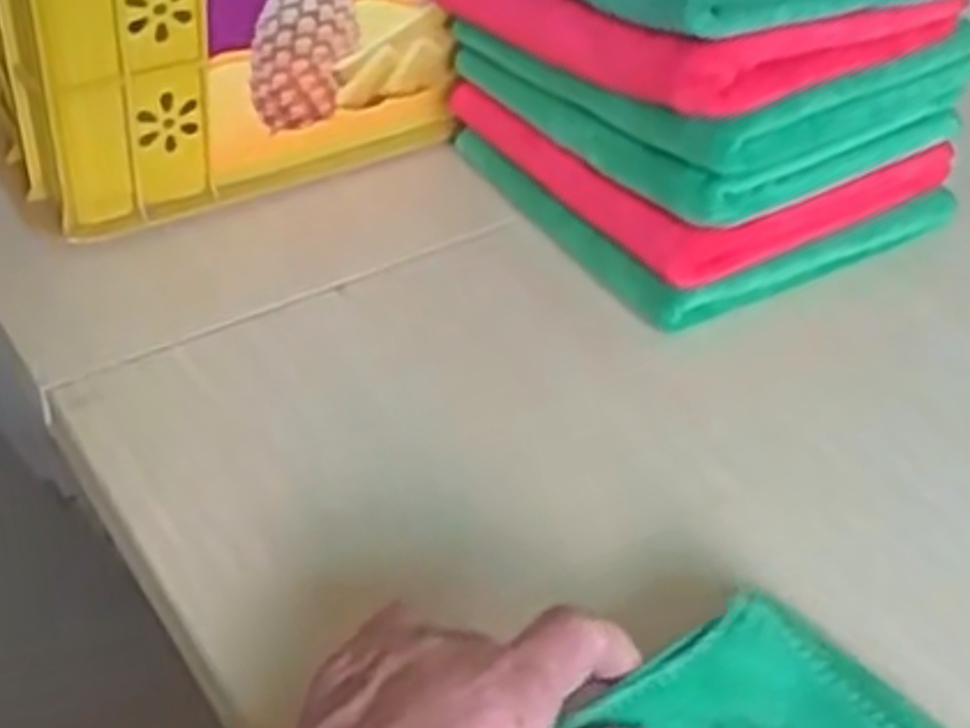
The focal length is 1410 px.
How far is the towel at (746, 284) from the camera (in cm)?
66.3
